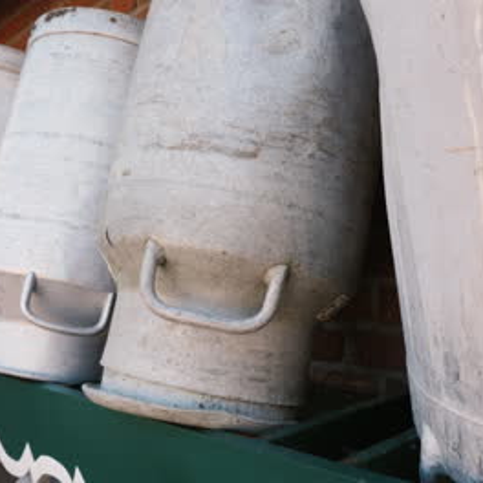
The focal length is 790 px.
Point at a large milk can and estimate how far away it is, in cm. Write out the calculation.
Pixel: (55, 202)
Edges: (30, 377), (81, 11)
Apparent size = √((81 − 30)² + (377 − 11)²) = 370 px
Actual size ≈ 49.2 cm
Depth = focal length × actual size / apparent size = 790 × 49.2 / 370 = 105.0 cm
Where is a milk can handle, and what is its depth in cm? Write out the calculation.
Pixel: (202, 317)
Edges: (139, 284), (275, 311)
Apparent size = √((275 − 139)² + (311 − 284)²) = 139 px
Actual size ≈ 14.2 cm
Depth = focal length × actual size / apparent size = 790 × 14.2 / 139 = 80.7 cm
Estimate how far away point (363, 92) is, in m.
0.881
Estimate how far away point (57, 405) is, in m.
0.966
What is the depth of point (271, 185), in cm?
82.0
